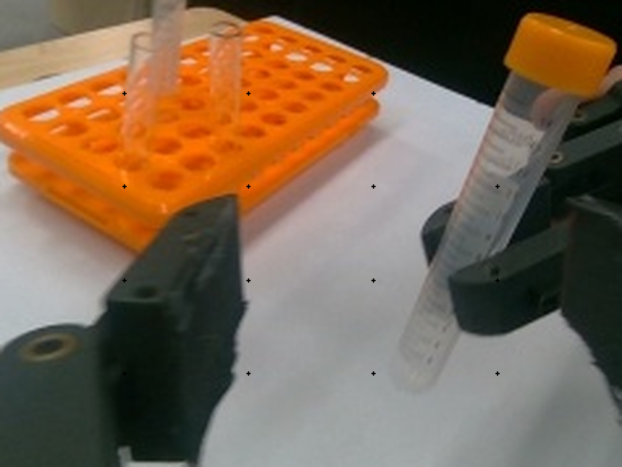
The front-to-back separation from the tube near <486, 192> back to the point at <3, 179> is 0.205 m.
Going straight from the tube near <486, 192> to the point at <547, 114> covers 0.024 m.
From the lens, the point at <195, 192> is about 0.280 m away.
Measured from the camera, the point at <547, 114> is 0.123 m away.
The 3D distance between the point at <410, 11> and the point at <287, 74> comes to 0.880 m.
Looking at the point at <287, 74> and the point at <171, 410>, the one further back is the point at <287, 74>.
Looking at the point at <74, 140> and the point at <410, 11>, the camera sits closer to the point at <74, 140>.
